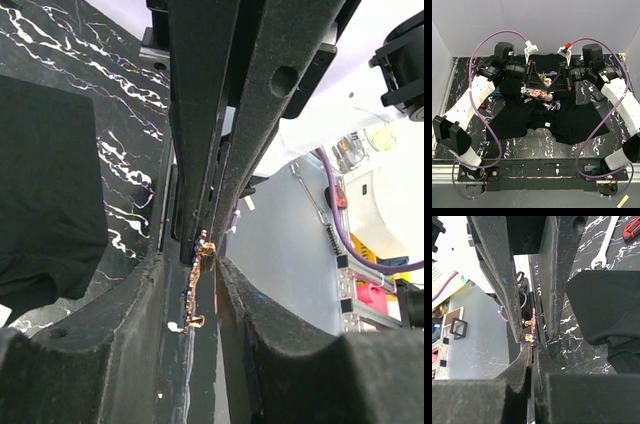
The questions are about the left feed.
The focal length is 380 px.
What's the distance from my viewpoint to the surface at <276, 39>? [centimetres] -> roughly 11.0 cm
Depth of the surface at <72, 125> minus depth of the surface at <268, 303>? [centimetres] -> roughly 42.1 cm
I want to know how far the surface at <85, 372> is from the camera. [centimetres] -> roughly 4.7 cm
